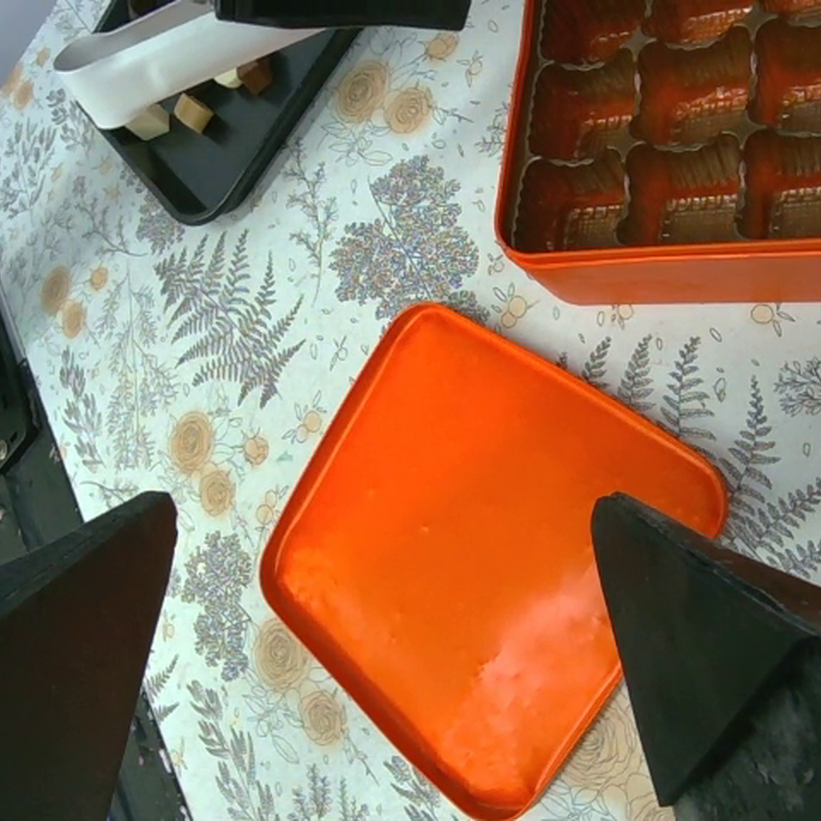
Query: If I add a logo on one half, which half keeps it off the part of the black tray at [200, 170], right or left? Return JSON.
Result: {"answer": "right"}
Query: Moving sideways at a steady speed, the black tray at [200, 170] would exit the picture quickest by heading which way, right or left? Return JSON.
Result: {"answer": "left"}
